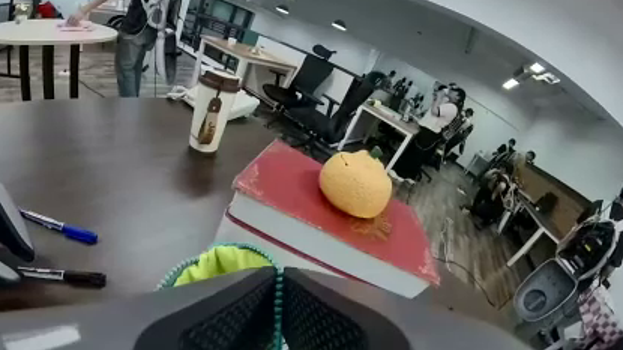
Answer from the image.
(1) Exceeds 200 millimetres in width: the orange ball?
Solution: no
